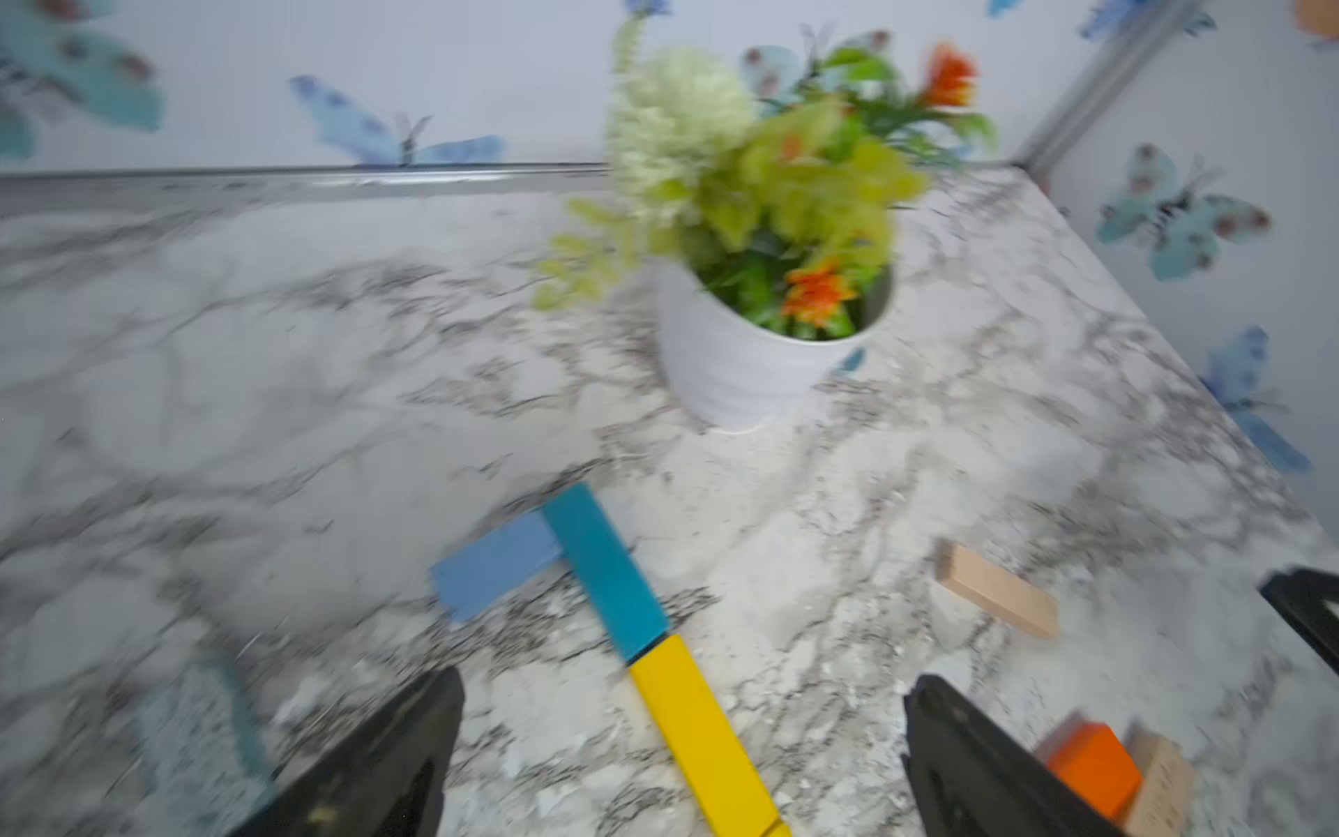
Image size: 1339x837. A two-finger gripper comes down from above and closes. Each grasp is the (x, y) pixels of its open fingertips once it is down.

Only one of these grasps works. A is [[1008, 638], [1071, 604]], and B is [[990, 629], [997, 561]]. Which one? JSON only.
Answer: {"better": "B", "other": "slips"}

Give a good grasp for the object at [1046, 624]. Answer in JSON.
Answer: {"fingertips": [[988, 647], [994, 545]]}

